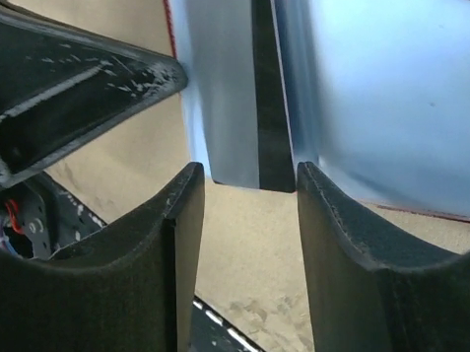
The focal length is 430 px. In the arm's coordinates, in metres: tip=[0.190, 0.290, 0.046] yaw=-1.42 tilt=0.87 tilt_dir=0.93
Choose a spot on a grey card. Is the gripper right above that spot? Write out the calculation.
Grey card: at (236, 70)
Where the gripper would land: (281, 154)
Gap right in the image ≈ -0.023 m
Gap up in the image ≈ 0.029 m
Image right, in the arm's axes = (cos(yaw), sin(yaw)) = (cos(-1.42), sin(-1.42)) = (0.150, -0.989)
Image up, in the arm's axes = (-sin(yaw), cos(yaw)) = (0.989, 0.150)
Move = gap right · image right + gap up · image up = -0.023 · (0.150, -0.989) + 0.029 · (0.989, 0.150) = (0.025, 0.027) m
Target = tip + move = (0.190, 0.290) + (0.025, 0.027) = (0.215, 0.317) m
Distance to move = √(0.025² + 0.027²) = 0.037 m
Lined up (within 0.02 m)? 0.037 ≥ 0.02, so no
